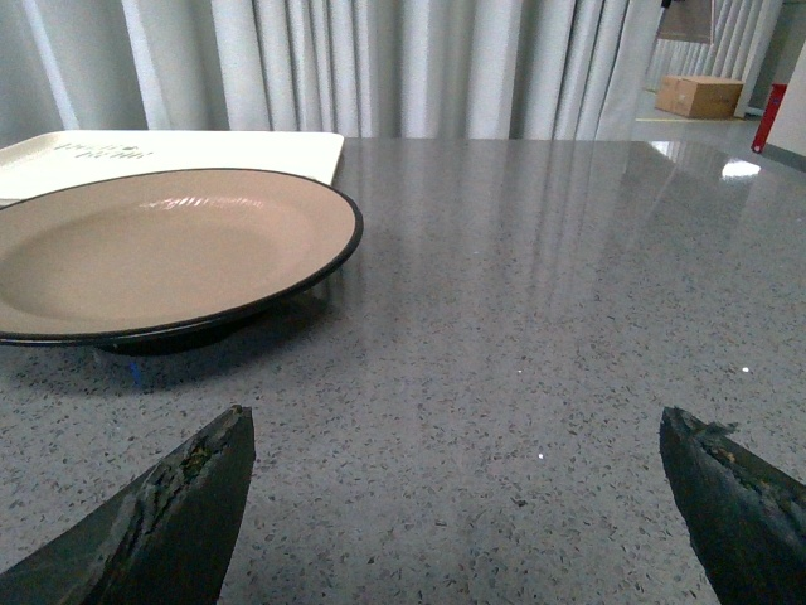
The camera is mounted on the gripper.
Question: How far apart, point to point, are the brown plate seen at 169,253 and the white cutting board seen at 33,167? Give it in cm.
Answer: 38.3 cm

